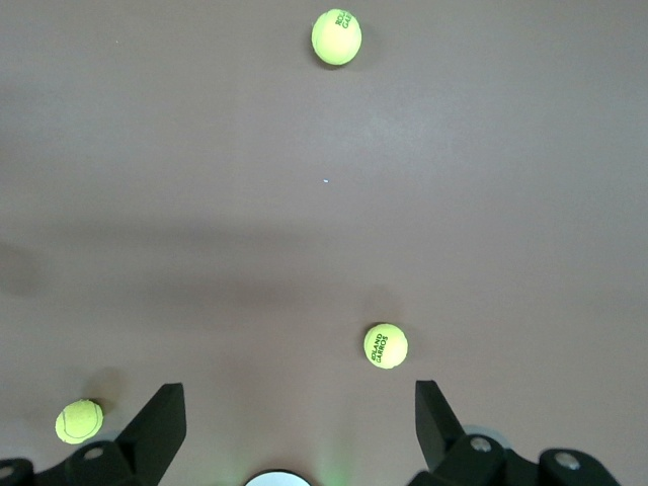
- camera range to point x=290, y=173: 604 mm
- true distance point x=478, y=450 to point x=174, y=256: 599 mm
- point x=478, y=450 z distance from camera: 101 mm
